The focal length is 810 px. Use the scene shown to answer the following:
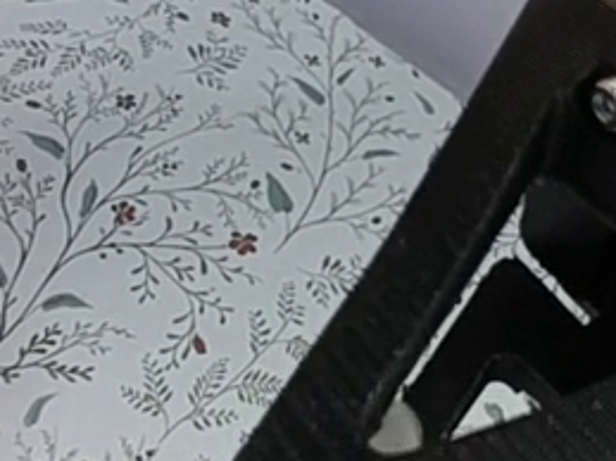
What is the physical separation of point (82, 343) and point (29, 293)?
4.0cm

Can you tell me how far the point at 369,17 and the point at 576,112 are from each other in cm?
67.0

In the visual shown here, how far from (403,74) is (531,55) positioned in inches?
22.65

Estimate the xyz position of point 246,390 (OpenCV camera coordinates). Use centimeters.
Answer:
(-3.5, 8.9, 44.3)

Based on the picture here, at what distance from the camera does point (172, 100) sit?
0.547 m

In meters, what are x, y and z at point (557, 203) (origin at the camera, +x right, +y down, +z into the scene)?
(0.045, -0.005, 0.141)

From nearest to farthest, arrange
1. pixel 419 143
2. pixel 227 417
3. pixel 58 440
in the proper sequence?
1. pixel 58 440
2. pixel 227 417
3. pixel 419 143

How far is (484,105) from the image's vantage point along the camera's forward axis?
0.328 feet

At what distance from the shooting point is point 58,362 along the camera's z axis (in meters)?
0.410

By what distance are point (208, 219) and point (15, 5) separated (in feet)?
0.704

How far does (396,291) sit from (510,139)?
0.077 ft

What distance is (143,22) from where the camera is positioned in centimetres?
58.1

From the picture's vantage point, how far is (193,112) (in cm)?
54.8

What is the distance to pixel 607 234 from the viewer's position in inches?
5.35

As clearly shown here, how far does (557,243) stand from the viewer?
14.6 cm

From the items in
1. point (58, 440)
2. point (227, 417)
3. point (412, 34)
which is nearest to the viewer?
point (58, 440)

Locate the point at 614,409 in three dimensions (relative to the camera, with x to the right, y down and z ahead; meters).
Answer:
(0.032, 0.020, 0.081)

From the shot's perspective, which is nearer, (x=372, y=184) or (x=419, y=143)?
(x=372, y=184)

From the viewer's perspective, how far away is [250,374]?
17.72 inches

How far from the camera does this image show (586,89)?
0.097 m

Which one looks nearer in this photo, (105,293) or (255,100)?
(105,293)

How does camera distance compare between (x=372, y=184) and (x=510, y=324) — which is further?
(x=372, y=184)

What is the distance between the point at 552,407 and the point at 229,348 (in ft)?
1.251
